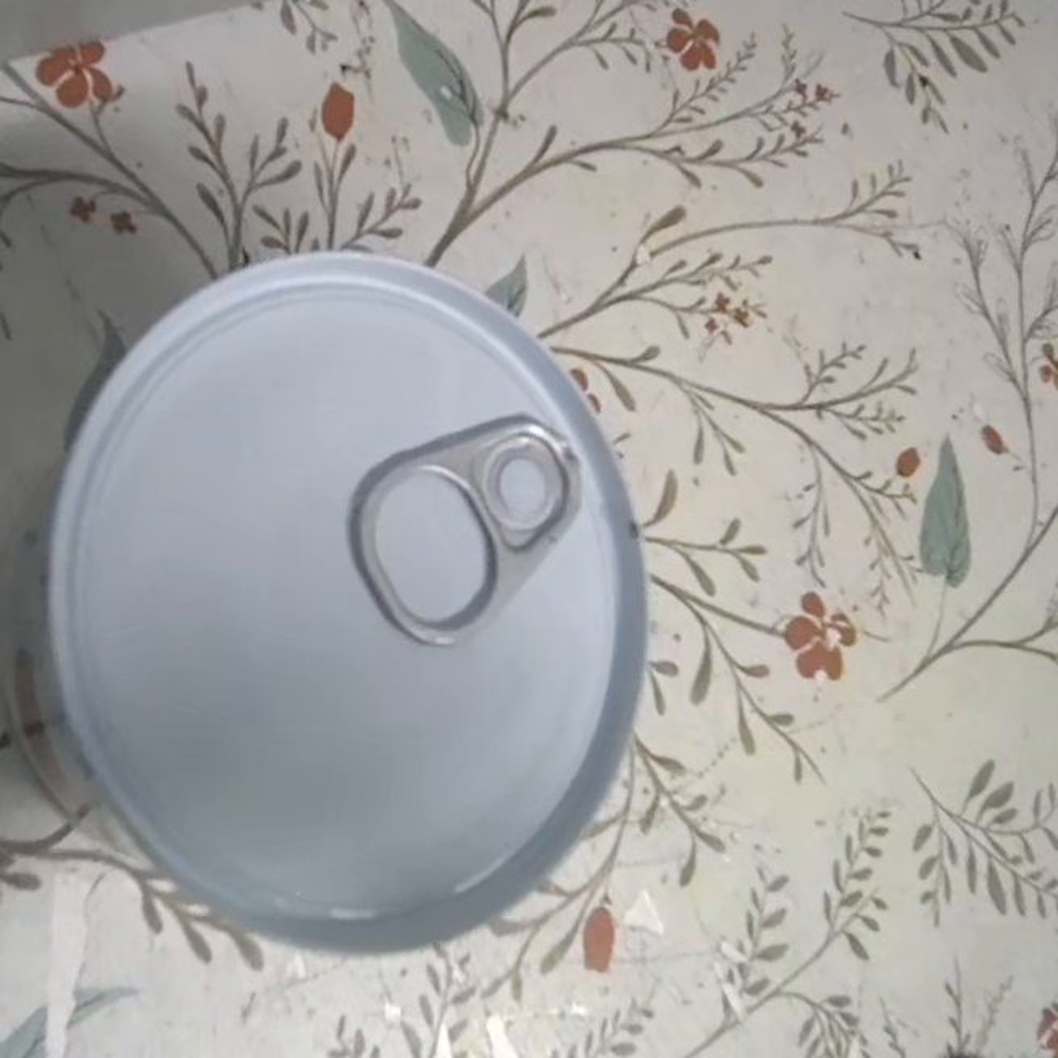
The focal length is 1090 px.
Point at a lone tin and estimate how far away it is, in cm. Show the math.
Pixel: (344, 610)
Opposite edges: (276, 939), (411, 264)
Size in the image = sqrt((411 - 276)^2 + (939 - 264)^2) = 688 px
True size: about 7.4 cm
Depth = focal length * true size / size in the image = 1090 * 7.4 / 688 = 11.7 cm
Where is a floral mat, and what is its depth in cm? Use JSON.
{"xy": [1005, 476], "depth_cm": 26.6}
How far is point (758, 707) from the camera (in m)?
0.225
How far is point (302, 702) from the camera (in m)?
0.121
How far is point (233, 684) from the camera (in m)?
0.118
